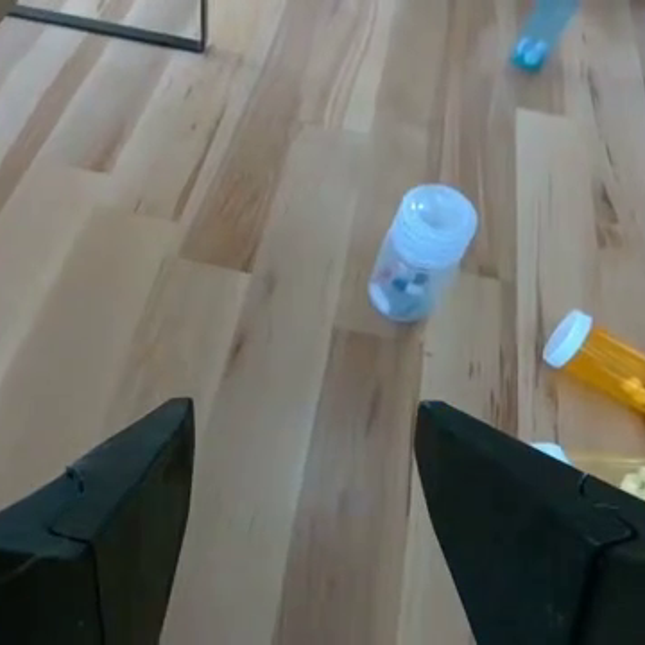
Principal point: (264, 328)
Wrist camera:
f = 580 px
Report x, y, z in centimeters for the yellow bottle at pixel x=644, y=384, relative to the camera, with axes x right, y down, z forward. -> (16.7, 2.5, 25.3)
